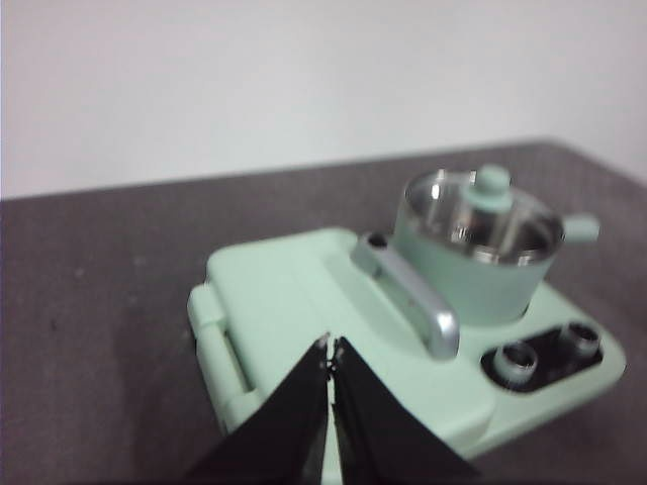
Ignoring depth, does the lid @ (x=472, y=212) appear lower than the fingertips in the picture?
No.

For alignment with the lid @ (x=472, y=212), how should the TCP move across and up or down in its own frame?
Right 13.5 cm, down 5.7 cm.

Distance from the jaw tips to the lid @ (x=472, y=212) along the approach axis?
32.1 cm.

